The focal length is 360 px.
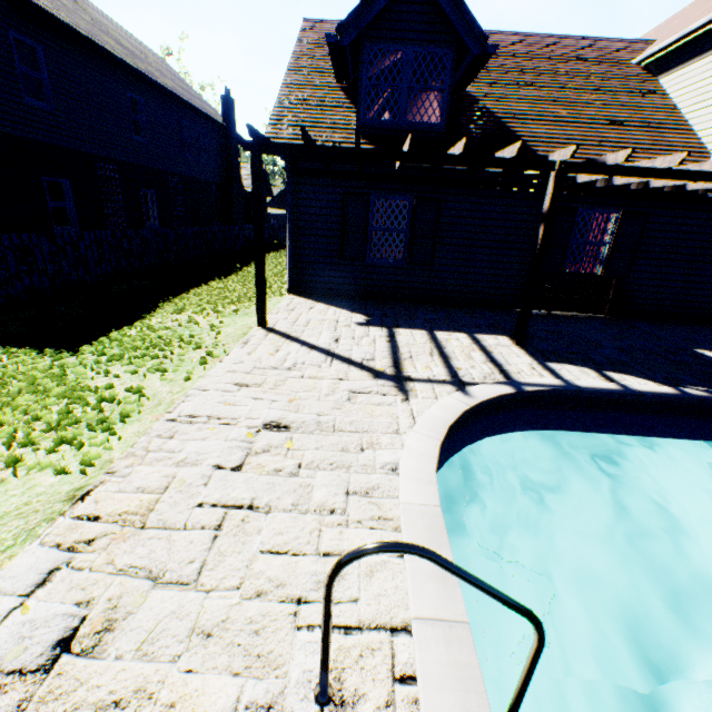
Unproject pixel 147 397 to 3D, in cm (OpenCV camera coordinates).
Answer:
(-235, 47, 401)

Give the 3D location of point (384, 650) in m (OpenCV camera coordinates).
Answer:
(0.14, 1.49, 1.80)

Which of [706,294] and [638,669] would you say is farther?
[706,294]

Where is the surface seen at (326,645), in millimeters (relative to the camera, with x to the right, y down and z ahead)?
(-121, 1186, 1457)

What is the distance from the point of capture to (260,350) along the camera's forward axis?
217 inches

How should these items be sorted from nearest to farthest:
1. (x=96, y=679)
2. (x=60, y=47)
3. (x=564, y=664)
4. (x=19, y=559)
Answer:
(x=96, y=679)
(x=19, y=559)
(x=564, y=664)
(x=60, y=47)

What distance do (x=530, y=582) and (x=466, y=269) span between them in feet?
22.6

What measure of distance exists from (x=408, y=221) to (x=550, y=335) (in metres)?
4.24

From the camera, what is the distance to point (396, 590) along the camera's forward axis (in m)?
2.09

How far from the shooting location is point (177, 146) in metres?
18.0

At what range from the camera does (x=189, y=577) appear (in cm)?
208

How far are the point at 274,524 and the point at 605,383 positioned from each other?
4.96 meters

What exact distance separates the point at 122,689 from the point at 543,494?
5.67 meters

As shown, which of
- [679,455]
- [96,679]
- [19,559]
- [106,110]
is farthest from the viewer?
[106,110]

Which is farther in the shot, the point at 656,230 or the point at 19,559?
the point at 656,230

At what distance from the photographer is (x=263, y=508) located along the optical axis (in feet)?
8.53

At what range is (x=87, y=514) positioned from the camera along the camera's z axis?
2.46 m

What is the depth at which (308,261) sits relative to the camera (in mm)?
9297

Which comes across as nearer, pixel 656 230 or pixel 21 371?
pixel 21 371

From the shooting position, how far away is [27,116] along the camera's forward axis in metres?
10.1

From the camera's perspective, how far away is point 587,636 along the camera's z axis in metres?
4.30

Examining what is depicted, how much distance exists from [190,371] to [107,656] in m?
3.40

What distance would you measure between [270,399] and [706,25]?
13.1 meters
